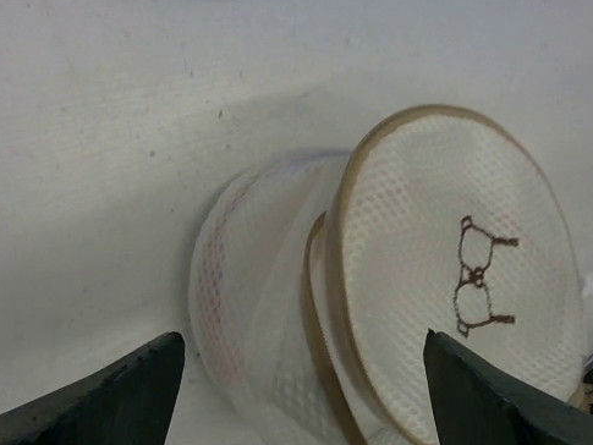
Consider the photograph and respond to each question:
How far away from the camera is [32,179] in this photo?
0.771 feet

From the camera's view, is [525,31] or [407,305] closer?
[407,305]

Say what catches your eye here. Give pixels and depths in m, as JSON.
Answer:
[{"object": "drum", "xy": [303, 342], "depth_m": 0.186}]

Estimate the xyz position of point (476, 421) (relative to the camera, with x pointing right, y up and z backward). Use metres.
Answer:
(0.036, -0.040, -0.091)

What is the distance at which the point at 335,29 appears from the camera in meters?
0.31

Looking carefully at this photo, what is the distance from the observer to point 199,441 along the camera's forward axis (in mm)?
268

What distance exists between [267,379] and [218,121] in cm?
14.6

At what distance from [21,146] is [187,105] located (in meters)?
0.08

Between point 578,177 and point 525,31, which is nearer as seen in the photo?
point 525,31

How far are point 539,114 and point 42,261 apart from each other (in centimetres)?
38.7

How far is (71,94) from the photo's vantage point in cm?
24.3

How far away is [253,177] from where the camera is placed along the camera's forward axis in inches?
11.01

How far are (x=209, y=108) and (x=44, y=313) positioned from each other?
13.5 cm

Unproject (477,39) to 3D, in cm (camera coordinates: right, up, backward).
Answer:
(14.0, 14.1, -36.6)

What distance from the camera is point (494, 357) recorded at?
0.21m

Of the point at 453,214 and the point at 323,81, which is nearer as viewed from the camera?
the point at 453,214

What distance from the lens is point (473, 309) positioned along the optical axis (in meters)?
0.21

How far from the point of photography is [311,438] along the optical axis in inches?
7.60
